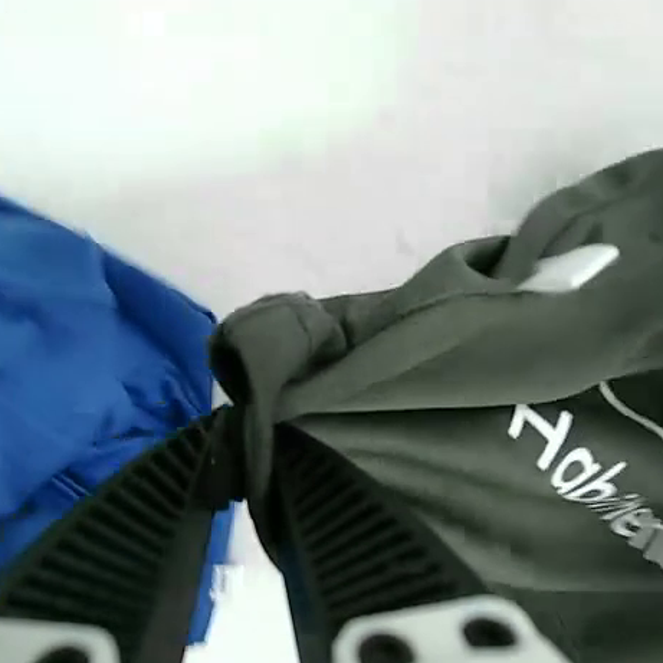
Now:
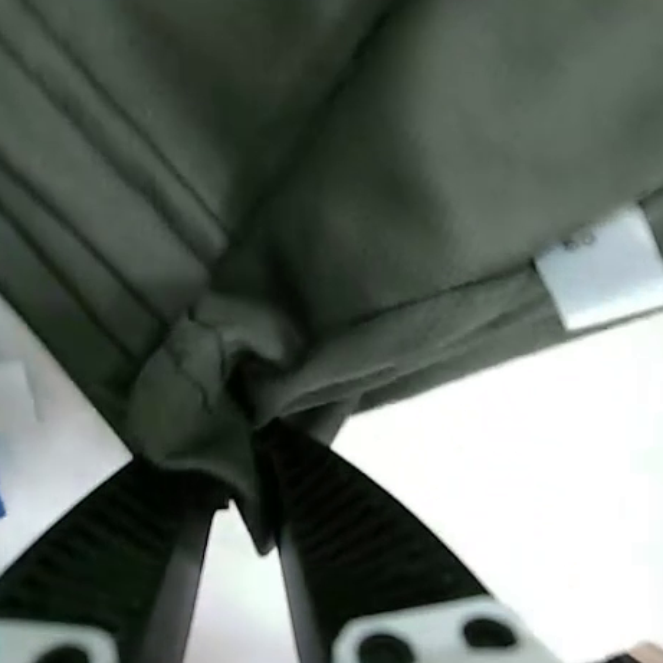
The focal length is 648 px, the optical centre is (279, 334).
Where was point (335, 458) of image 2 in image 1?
on the gripper
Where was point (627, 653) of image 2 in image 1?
out of view
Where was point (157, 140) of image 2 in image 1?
hidden
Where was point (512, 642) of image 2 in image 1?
on the gripper
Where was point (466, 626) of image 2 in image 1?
on the gripper
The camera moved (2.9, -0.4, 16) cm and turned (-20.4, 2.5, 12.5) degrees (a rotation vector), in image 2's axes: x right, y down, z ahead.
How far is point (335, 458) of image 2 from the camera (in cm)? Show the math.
Same point in image 1: it moves with the camera, so can't triangulate
Estimated depth ≈ 11.6 cm
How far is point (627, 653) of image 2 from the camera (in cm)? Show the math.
Same point in image 1: out of view, so can't triangulate
Estimated depth ≈ 16.8 cm
